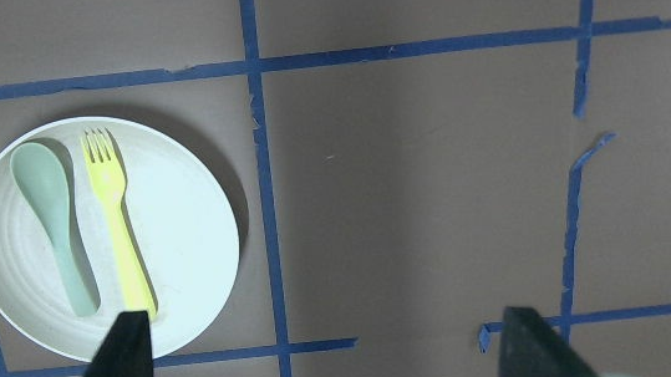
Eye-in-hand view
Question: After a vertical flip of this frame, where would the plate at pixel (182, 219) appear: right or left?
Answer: Left.

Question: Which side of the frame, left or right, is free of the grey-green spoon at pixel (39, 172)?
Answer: Right.

